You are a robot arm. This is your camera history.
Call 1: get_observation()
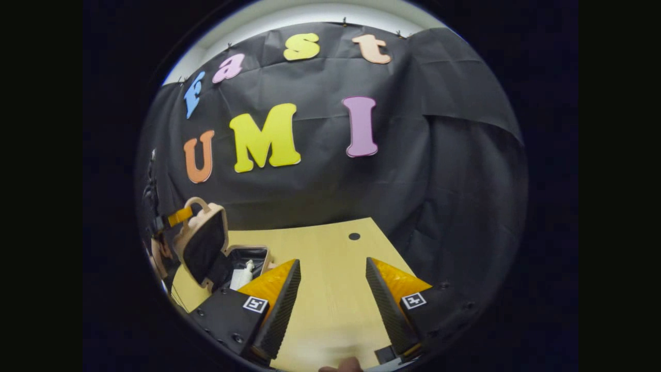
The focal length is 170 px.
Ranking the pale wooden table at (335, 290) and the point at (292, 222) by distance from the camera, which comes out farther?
the point at (292, 222)
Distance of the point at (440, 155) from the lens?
801 millimetres
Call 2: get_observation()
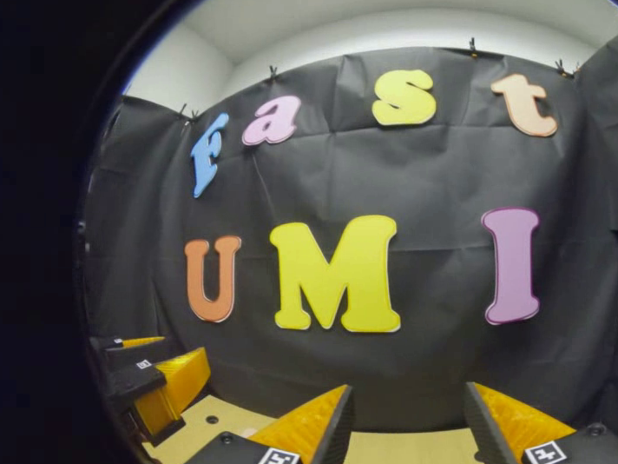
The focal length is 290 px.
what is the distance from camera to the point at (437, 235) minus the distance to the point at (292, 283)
-144 millimetres
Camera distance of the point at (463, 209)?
632 millimetres
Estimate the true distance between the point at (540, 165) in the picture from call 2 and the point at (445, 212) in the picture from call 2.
338 millimetres
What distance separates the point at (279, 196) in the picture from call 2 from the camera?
854 millimetres
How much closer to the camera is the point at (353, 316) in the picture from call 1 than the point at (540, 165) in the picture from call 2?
201 millimetres
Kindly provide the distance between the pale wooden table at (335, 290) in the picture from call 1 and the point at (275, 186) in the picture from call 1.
598 millimetres
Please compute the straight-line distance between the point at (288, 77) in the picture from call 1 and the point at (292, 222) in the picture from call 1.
865 millimetres
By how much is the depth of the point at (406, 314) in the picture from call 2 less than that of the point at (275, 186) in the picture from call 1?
169 millimetres
